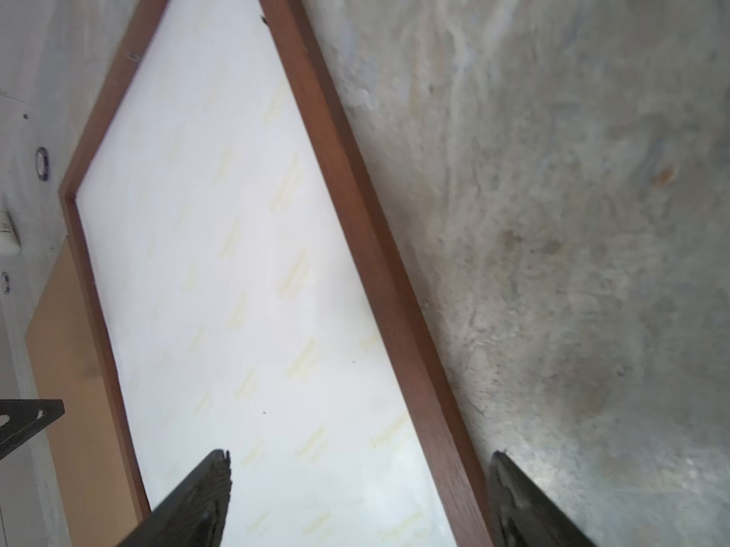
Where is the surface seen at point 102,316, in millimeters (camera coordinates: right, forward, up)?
(-286, 329, -43)

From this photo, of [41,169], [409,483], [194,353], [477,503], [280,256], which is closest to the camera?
[477,503]

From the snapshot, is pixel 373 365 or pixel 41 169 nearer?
pixel 373 365

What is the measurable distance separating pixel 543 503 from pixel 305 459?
0.143 m

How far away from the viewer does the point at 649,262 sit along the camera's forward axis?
0.097 m

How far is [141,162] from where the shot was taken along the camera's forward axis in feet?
0.862

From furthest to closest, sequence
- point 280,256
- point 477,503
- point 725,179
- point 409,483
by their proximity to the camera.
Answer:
point 280,256 → point 409,483 → point 477,503 → point 725,179

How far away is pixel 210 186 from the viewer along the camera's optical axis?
0.214m

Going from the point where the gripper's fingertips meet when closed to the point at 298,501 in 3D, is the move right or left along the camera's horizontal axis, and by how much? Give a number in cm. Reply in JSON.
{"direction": "left", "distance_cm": 3.9}

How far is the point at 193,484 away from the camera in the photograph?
2.96 inches

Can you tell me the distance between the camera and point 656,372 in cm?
9.6

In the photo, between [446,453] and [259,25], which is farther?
[259,25]

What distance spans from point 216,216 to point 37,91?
16.54 inches

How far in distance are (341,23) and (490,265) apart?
5.08 inches

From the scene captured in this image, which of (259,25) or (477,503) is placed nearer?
(477,503)

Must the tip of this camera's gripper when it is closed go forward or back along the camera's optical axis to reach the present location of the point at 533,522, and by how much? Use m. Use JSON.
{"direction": "back", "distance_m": 0.027}

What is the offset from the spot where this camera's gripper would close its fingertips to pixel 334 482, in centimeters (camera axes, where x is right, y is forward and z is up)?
(-1.5, 7.4, -5.3)

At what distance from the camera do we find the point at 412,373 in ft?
0.429

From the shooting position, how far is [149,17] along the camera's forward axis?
0.757 feet

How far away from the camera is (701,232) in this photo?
9.1 centimetres

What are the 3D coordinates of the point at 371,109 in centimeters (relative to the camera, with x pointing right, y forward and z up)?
(0.3, 14.7, 7.1)

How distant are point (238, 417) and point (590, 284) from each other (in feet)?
0.704

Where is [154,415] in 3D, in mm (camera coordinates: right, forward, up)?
(-196, 276, -124)

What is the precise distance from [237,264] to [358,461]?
0.135 m

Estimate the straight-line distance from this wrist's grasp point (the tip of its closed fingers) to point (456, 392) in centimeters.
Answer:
5.7

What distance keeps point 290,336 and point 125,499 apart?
338 mm

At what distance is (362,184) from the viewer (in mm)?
144
